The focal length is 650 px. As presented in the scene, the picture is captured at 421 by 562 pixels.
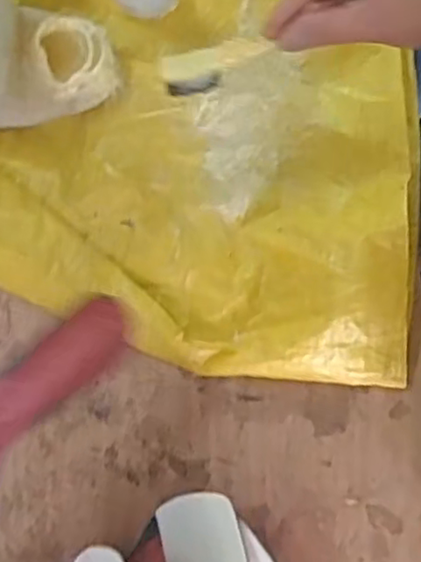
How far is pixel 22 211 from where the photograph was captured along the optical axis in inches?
23.03

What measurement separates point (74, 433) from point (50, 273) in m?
0.143

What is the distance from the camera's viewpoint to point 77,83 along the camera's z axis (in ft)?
1.903

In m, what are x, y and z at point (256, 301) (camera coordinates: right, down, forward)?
(0.040, 0.017, 0.589)

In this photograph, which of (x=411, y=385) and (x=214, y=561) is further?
(x=411, y=385)

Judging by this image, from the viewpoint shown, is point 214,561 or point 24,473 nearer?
point 214,561

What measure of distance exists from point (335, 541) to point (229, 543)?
4.47 inches

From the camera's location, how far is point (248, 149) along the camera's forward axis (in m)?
0.606

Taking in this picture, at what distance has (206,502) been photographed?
20.76 inches

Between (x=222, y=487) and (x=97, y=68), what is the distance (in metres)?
0.387

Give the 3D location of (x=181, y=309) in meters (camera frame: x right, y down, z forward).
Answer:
(-0.026, 0.024, 0.591)

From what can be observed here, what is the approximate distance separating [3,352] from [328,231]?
0.312 metres

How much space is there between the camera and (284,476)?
0.590m

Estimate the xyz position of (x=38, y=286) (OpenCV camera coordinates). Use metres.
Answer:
(-0.156, 0.004, 0.587)

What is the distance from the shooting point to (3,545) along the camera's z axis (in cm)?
58.1

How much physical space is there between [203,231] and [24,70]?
0.707 feet

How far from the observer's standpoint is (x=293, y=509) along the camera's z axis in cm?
58.6

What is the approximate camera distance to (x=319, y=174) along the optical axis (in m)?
0.596

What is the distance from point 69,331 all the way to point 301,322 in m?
0.204

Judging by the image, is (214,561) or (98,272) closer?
(214,561)

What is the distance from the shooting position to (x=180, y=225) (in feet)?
1.942
